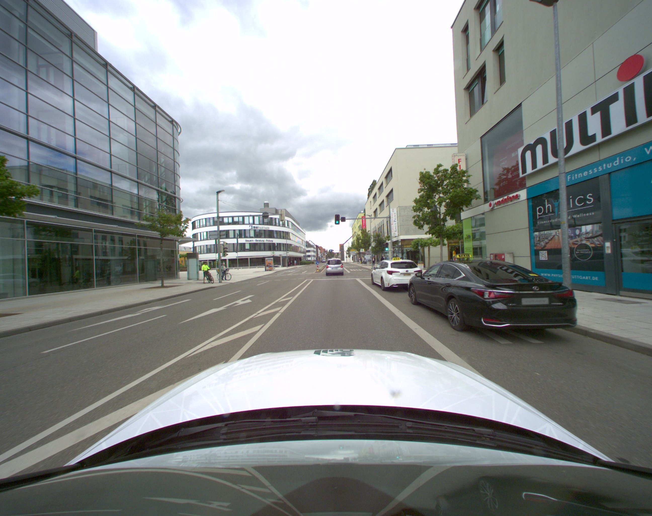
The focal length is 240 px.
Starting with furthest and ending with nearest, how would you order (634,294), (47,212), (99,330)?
(47,212) → (634,294) → (99,330)

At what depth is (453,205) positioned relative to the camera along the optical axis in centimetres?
1454

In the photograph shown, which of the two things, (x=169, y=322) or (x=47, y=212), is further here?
(x=47, y=212)

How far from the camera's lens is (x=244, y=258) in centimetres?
7653

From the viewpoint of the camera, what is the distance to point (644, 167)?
6.62 meters

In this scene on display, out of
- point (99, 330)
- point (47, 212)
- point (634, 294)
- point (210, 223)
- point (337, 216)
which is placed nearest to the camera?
point (99, 330)

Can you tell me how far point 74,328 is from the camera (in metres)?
6.76

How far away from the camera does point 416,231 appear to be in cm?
3106

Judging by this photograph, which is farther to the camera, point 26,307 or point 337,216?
point 337,216

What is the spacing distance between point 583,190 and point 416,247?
1912 centimetres

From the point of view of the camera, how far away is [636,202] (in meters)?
6.81

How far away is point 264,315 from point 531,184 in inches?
468

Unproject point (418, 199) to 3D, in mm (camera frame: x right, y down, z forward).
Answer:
(5253, -3365, 14636)

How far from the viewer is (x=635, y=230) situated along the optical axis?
752 centimetres

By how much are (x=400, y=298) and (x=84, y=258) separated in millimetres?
53576

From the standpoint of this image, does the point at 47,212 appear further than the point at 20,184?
Yes

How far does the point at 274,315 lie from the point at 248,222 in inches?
2561

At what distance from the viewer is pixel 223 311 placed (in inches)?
299

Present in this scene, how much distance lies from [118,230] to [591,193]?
26.0 metres

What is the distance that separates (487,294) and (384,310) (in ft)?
10.1

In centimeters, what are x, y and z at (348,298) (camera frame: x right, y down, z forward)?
(67, 159, 940)

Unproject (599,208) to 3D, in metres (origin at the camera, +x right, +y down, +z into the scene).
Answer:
(8.52, -1.50, 7.73)

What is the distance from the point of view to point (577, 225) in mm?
8407
